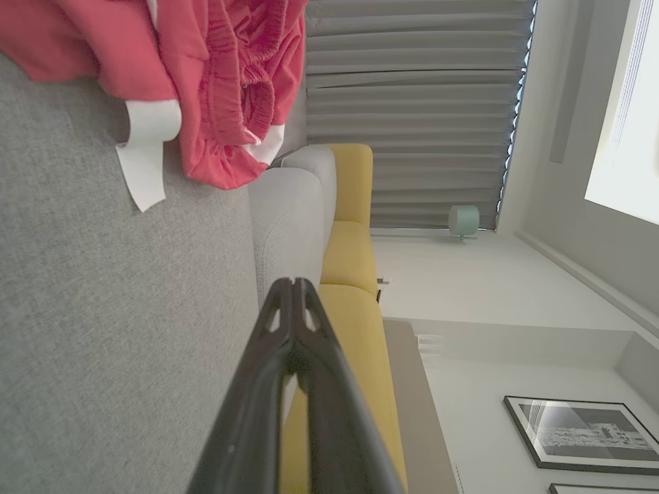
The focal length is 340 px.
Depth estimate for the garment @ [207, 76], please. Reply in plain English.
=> 16.8 cm, roughly.
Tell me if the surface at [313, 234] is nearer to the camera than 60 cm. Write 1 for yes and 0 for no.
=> 0
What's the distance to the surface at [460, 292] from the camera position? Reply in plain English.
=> Roughly 244.7 cm.
